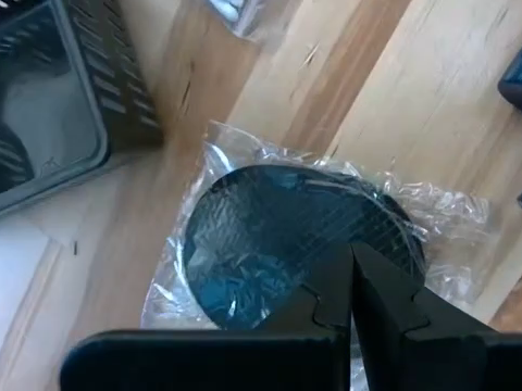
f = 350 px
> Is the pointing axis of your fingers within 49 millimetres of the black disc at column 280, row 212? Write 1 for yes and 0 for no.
1
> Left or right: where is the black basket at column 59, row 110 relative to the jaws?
left
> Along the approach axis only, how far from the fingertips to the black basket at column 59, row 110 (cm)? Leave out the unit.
7.2
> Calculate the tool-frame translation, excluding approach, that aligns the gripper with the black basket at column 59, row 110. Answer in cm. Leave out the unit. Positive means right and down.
(-13.0, -3.9)
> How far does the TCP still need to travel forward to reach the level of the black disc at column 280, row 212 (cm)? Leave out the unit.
3.5
